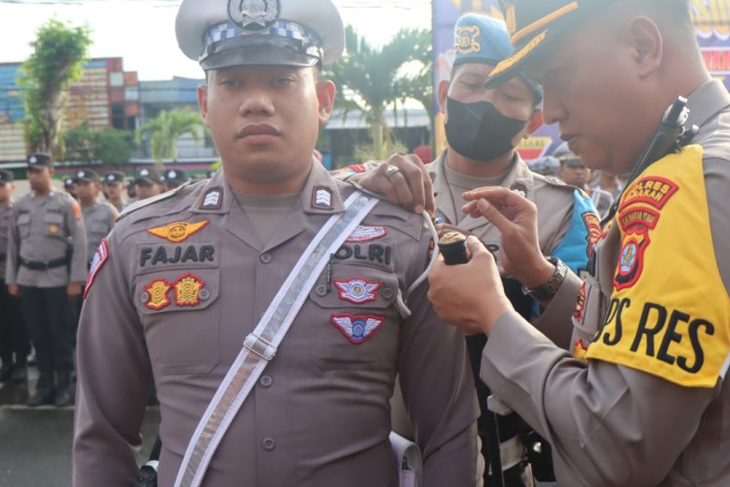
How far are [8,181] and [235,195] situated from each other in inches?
297

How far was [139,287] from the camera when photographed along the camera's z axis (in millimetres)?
1726

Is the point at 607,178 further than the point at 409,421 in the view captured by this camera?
Yes

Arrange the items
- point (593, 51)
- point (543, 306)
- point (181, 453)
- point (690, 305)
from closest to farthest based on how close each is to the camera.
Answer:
point (690, 305)
point (593, 51)
point (181, 453)
point (543, 306)

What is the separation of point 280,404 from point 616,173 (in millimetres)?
779

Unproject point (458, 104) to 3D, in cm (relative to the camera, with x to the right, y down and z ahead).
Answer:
(28, -42, 249)

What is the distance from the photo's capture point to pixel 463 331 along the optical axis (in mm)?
1600

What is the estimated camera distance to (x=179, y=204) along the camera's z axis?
184 cm

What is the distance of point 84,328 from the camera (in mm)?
1777

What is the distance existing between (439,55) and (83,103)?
4060 centimetres

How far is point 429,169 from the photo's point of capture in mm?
2706

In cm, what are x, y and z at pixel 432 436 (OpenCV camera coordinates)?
(15, 42, 178)

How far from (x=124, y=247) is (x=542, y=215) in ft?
3.95

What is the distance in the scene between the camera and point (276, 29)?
5.89 feet

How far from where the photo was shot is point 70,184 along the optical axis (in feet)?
37.5

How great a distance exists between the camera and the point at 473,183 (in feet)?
8.36

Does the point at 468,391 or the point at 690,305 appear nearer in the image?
the point at 690,305

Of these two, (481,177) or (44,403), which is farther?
(44,403)

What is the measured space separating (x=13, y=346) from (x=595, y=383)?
7.78 m

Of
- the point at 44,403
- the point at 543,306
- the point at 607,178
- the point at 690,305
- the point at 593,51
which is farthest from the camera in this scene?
the point at 607,178

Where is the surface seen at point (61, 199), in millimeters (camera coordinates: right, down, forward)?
(-2690, -389, 7211)

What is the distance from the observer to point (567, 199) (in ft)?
7.96

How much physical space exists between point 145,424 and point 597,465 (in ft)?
17.7
